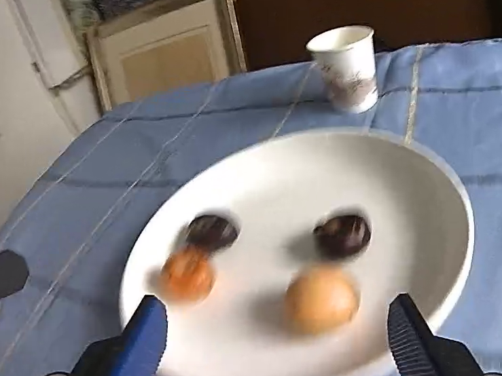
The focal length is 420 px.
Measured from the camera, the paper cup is 42 centimetres away.
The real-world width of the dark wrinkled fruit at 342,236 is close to 4 centimetres.
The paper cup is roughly 6 centimetres across.
